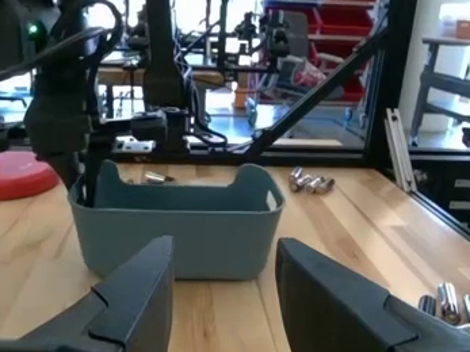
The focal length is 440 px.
Relative to the jaws and in their own frame, the silvery cylindrical battery at [447, 299] is 22.0 cm right, 17.4 cm down and 23.4 cm forward.
